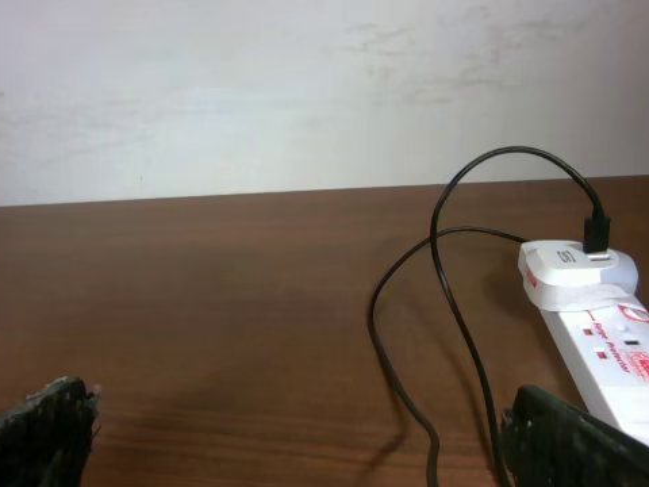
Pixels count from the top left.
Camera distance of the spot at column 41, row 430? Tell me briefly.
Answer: Close to 7.4 cm.
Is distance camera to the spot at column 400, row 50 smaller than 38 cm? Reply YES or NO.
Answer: NO
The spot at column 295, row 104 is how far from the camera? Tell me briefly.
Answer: Roughly 58.6 cm.
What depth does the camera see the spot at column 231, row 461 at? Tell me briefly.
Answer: The spot at column 231, row 461 sits about 27.3 cm away.
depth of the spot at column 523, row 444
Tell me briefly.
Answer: It's about 9.1 cm away.
